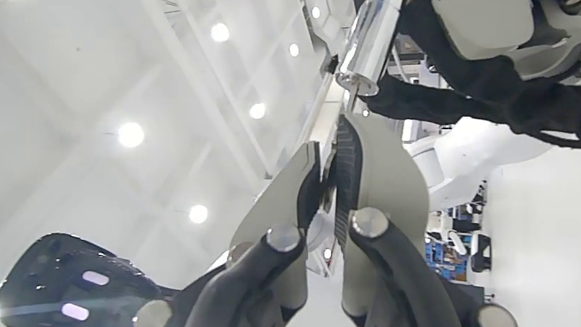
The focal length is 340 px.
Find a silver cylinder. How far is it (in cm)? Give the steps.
Pixel: (372, 35)
Opposite edges: (351, 27), (393, 40)
Apparent size = sqrt((393 - 351)**2 + (40 - 27)**2) = 44 px
Actual size ~ 1.6 cm
Depth = focal length * actual size / apparent size = 340 * 1.6 / 44 = 12.4 cm
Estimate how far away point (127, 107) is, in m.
2.804
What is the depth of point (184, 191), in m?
3.399
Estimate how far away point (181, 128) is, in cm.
331.8
